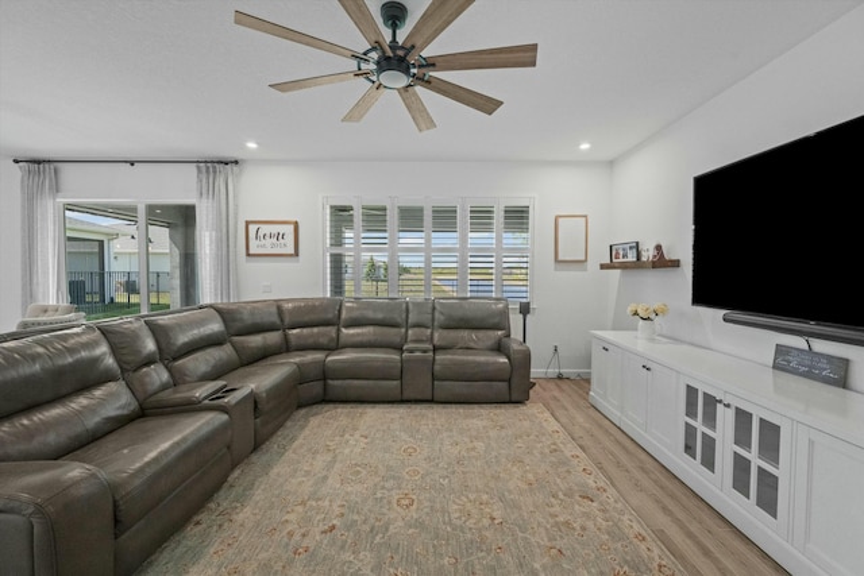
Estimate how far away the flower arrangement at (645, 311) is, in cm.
321.6
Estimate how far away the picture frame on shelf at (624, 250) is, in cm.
403.3
